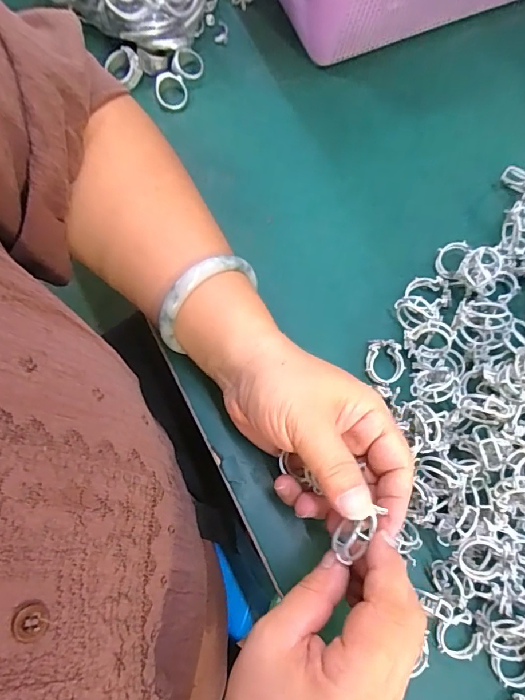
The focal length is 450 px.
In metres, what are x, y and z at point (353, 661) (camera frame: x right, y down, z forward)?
(0.036, 0.124, 0.155)

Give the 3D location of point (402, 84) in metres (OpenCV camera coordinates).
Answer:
(0.113, -0.201, 0.406)

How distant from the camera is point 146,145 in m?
0.286

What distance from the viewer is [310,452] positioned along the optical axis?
21.1cm

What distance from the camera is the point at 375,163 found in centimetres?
37.4

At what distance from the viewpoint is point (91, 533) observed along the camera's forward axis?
0.571 feet

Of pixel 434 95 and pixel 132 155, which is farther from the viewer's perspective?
pixel 434 95

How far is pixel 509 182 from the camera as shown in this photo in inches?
14.20

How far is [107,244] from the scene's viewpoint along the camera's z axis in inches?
10.89

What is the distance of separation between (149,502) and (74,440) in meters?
0.051

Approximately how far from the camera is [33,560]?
0.155 m

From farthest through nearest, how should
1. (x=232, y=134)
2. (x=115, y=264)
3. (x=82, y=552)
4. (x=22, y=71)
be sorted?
(x=232, y=134), (x=115, y=264), (x=22, y=71), (x=82, y=552)

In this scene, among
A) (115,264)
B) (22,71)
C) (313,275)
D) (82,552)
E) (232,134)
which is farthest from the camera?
(232,134)

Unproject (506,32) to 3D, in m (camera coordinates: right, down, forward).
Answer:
(0.205, -0.253, 0.433)

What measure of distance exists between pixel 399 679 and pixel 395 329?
221mm

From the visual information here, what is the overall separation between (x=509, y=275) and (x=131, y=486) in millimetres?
293

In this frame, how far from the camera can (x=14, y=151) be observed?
23.6 cm

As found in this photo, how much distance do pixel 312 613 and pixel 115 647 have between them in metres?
0.087

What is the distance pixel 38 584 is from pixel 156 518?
0.215ft

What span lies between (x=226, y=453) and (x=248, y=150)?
0.236 metres

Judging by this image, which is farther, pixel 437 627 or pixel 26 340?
pixel 437 627

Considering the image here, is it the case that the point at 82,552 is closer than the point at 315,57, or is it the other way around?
the point at 82,552

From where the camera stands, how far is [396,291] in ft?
1.105
